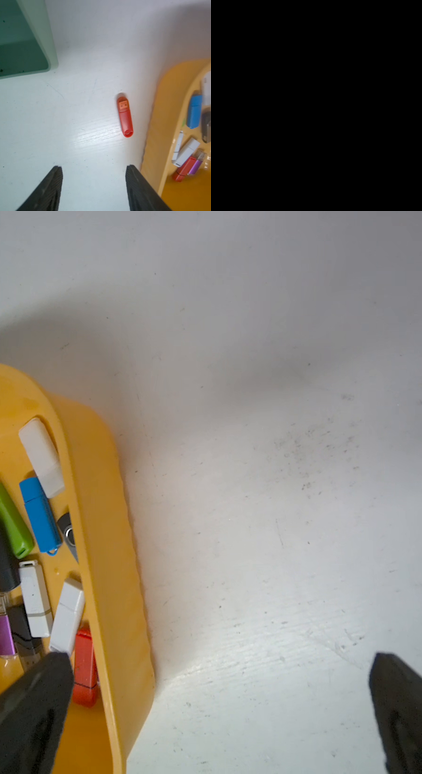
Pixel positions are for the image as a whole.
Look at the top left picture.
- move needed by the fingertips to reach the yellow storage box seen at (165, 102), gripper frame
Reply in plain English.
- About 89 millimeters right, 22 millimeters up and 72 millimeters forward.
- What left-right shift would put the TCP in line with the red usb flash drive seen at (125, 117)? Reply in plain English.
- Approximately 45 millimeters right.
- Give me the depth of the red usb flash drive seen at (125, 117). Reply in plain English.
- About 179 millimeters from the camera.
